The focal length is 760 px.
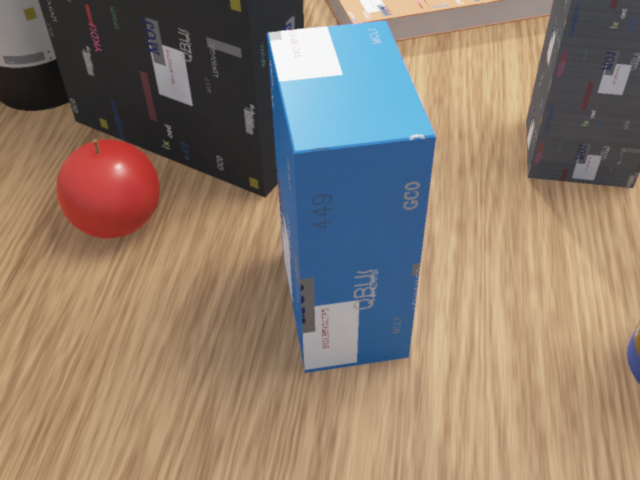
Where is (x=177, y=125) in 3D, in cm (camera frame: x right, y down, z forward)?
(-9.7, -7.8, 52.2)

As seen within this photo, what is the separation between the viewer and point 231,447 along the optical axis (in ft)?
1.30

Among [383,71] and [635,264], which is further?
[635,264]

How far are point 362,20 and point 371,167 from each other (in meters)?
0.35

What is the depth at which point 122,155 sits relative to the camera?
470 millimetres

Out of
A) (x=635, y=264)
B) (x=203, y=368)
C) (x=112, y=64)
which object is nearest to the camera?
(x=203, y=368)

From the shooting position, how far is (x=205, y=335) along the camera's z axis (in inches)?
17.53

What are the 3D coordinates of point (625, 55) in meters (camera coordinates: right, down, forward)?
(0.182, -0.110, 0.455)

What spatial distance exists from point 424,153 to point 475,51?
1.170ft

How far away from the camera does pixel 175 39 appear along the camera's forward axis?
46.7 cm

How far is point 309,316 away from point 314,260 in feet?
0.14

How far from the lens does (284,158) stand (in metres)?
0.36

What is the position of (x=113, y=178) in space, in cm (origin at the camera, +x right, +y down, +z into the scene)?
(-12.4, -3.7, 46.0)

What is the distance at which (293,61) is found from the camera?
35.5 cm

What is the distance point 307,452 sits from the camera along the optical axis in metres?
0.39

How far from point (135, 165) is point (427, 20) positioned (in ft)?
1.01

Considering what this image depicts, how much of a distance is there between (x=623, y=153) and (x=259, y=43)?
251mm

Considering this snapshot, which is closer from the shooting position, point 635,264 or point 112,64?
point 635,264

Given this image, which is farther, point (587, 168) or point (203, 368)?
point (587, 168)

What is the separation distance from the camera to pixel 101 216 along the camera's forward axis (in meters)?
0.46

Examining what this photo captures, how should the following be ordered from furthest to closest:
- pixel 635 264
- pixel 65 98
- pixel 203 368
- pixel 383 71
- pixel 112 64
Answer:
pixel 65 98 → pixel 112 64 → pixel 635 264 → pixel 203 368 → pixel 383 71

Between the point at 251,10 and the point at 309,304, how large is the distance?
0.551 feet

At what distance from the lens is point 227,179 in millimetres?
533
